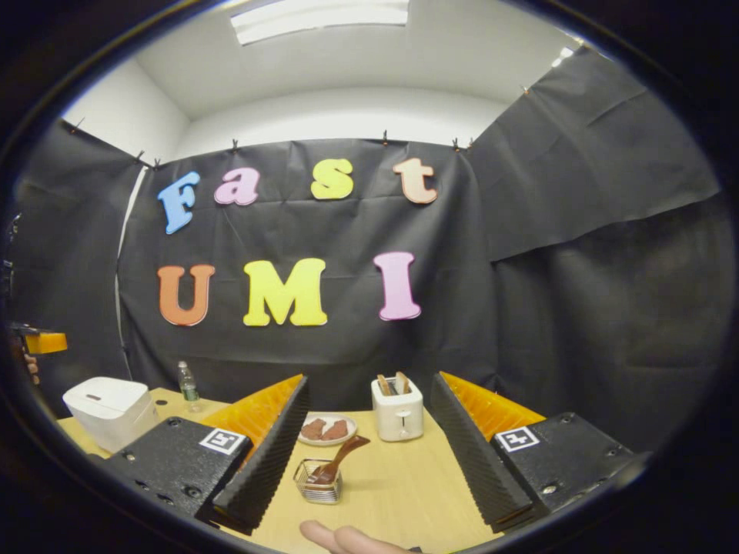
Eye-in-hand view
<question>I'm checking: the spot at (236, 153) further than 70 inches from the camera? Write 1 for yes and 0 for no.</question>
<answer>0</answer>
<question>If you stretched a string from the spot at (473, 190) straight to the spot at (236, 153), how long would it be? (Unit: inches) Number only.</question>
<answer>53.4</answer>
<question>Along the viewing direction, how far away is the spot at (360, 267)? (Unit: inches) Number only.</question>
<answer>42.7</answer>
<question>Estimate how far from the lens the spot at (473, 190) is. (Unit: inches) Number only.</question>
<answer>45.7</answer>
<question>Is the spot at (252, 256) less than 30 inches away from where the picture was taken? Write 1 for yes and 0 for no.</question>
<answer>0</answer>
